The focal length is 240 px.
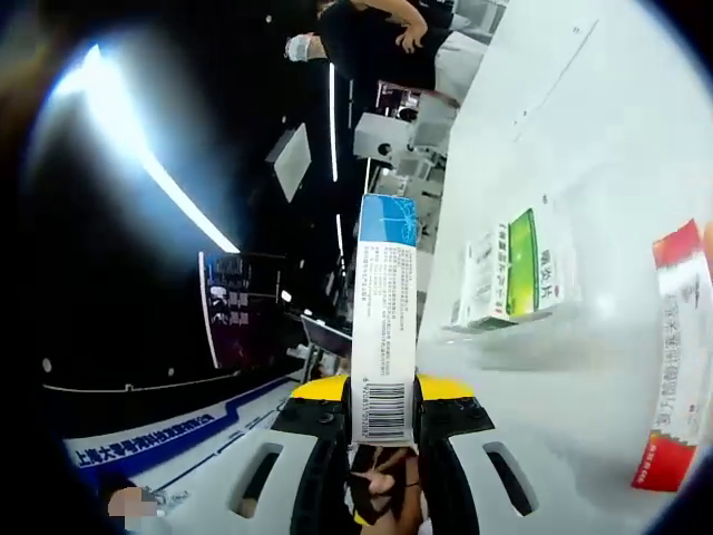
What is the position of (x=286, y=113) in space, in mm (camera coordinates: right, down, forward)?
(-1301, -2210, 2544)

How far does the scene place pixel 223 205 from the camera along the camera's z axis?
2.204m

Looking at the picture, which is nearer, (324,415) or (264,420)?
(324,415)

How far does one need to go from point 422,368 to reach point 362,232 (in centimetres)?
51.4

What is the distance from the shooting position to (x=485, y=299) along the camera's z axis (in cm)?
23.0

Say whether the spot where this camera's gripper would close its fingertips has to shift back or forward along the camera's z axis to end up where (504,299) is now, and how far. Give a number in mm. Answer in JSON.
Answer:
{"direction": "forward", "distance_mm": 90}

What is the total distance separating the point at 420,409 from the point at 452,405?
0.043 ft

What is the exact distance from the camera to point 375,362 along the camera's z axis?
0.103 metres

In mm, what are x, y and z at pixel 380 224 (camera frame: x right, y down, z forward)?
(0, -25, 124)

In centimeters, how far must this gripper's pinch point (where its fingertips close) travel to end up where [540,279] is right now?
14.8

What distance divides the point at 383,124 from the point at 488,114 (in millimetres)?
4435

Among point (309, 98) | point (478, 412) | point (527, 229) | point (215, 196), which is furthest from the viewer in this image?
point (309, 98)

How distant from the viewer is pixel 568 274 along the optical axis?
0.516ft

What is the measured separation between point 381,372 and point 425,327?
575 millimetres

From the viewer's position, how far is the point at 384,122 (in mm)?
4077

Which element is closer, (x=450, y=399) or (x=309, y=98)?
(x=450, y=399)

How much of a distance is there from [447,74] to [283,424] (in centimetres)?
135.7

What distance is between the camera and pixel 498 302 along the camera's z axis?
21.7 cm

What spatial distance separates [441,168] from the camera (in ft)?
10.201

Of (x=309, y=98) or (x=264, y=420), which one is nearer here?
(x=264, y=420)

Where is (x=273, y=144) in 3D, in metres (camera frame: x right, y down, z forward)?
(-1.451, -1.734, 2.624)

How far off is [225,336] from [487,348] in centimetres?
99.2

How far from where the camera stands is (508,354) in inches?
9.47

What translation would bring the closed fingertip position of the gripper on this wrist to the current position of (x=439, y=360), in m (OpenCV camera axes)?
(0.113, 0.131, 0.333)

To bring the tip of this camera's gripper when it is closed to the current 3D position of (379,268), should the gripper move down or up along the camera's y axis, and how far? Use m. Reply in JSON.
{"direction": "up", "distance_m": 0.057}

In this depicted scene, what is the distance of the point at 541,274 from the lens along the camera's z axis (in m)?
0.175

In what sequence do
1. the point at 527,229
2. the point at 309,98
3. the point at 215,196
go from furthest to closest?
the point at 309,98 → the point at 215,196 → the point at 527,229
